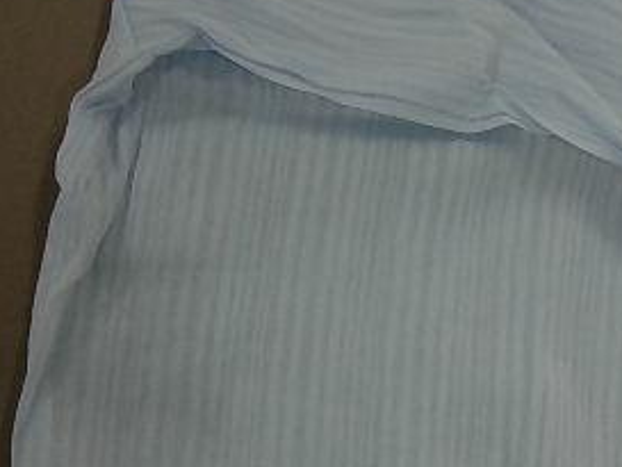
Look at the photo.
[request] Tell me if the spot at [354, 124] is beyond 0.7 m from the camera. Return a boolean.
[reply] False
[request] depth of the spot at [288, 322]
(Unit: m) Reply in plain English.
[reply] The range from the camera to the spot at [288, 322] is 0.314 m.
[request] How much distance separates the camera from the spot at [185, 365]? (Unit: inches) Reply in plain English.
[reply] The z-distance from the camera to the spot at [185, 365] is 12.1 in.
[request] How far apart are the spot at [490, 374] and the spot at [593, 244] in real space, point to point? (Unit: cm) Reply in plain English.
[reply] The Euclidean distance from the spot at [490, 374] to the spot at [593, 244] measures 5.5 cm.
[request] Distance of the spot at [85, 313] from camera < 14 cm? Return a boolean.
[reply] False
